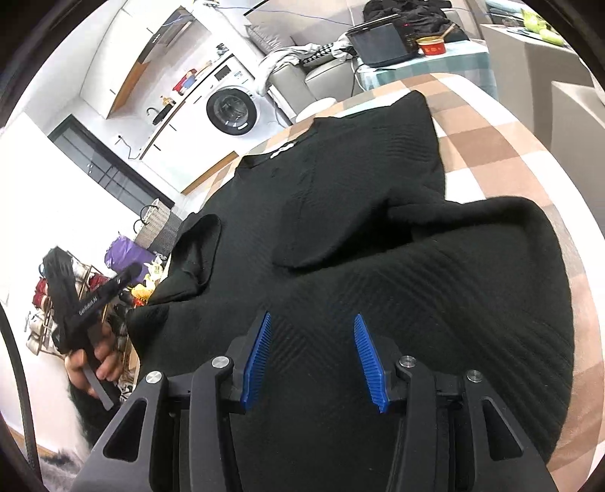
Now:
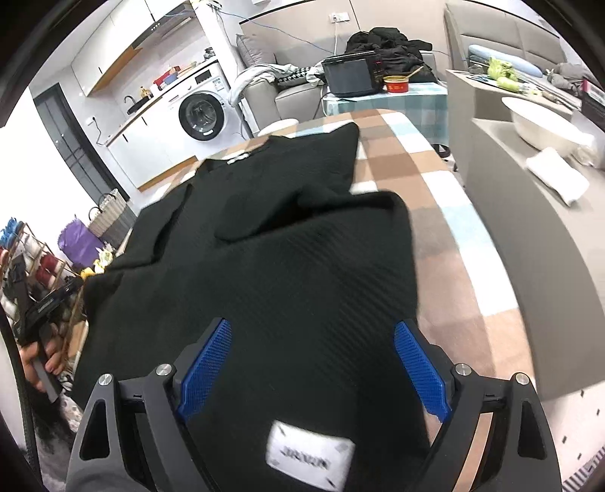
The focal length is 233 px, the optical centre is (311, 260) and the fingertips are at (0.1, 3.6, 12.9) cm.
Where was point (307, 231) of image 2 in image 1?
[412, 264]
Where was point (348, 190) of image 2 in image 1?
[445, 185]
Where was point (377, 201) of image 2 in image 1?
[509, 215]
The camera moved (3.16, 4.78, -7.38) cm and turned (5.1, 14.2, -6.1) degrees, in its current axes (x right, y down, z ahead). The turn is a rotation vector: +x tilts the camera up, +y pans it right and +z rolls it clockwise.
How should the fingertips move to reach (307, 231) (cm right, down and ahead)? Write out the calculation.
In image 1: (412, 264)
Lens distortion: small
Corrected for the turn = (412, 264) rotated by (-5.1, -14.2, 6.1) degrees = (347, 291)
Disparity in y = 291 - 231 = 60 px
Pixels from centre = 291 - 260 = 31 px
Depth = (focal length * move down - pixels from centre * move ahead) / disparity = (233 * 4.78 - 31 * (-7.38)) / 60 = (1113.74 - (-228.78)) / 60 = 1342.52 / 60 = 22.4 cm
Right of the camera = (x - centre x) * depth / focal length = (307 - 311) * 22.4 / 233 = -0.4 cm
Down from the camera = (y - centre y) * depth / focal length = (231 - 260) * 22.4 / 233 = -2.8 cm
From the fingertips = (right, down, depth) - fingertips = (-0.4, -2.8, 22.4) - (0.1, 3.6, 12.9) = (-0.5, -6.4, 9.5) cm
Would the fingertips close on that exact spot? no
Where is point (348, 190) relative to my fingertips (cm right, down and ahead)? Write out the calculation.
In image 1: (445, 185)
Lens distortion: too large to triangulate
Depth by eye: about 27.5 cm
Right of the camera: about 4.5 cm
Down from the camera: about -8.5 cm
From the fingertips = (right, down, depth) - fingertips = (4.5, -8.5, 27.5) - (0.1, 3.6, 12.9) = (4.4, -12.1, 14.6) cm
Would the fingertips close on that exact spot? no
